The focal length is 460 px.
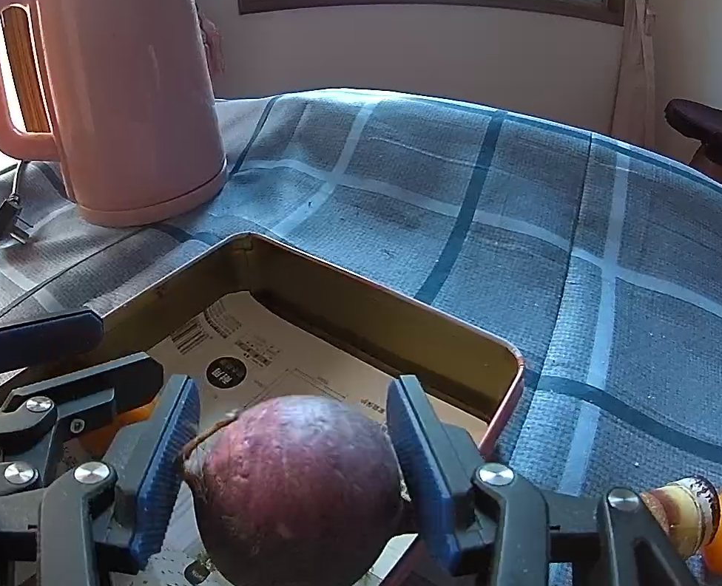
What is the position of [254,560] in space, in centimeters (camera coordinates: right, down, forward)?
(-1.8, 5.1, 7.4)

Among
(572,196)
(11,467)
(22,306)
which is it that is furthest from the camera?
(572,196)

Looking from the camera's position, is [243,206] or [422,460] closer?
[422,460]

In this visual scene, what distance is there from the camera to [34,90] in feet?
2.385

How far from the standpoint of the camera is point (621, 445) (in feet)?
0.567

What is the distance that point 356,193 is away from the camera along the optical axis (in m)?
0.320

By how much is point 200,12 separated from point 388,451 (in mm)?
1058

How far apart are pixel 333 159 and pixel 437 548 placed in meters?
0.311

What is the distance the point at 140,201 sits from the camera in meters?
0.302

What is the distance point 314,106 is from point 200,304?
0.232 m

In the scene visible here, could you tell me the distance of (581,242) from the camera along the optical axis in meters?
0.272

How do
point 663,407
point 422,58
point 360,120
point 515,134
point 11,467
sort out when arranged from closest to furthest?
point 11,467 < point 663,407 < point 515,134 < point 360,120 < point 422,58

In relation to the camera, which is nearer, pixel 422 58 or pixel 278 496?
pixel 278 496

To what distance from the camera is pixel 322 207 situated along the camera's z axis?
1.039 ft

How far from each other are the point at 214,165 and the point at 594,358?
0.992 ft

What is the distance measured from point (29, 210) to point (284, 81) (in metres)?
0.872

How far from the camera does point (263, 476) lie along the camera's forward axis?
7.7 centimetres

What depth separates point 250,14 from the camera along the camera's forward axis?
899 mm

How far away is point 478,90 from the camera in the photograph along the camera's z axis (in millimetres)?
1405

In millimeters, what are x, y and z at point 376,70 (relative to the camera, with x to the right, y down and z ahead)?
(61, -619, 1167)

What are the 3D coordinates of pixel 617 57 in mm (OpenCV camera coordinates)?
(1301, -1095, 1738)

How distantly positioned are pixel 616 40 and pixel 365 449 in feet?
7.746

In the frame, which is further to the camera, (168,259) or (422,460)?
(168,259)
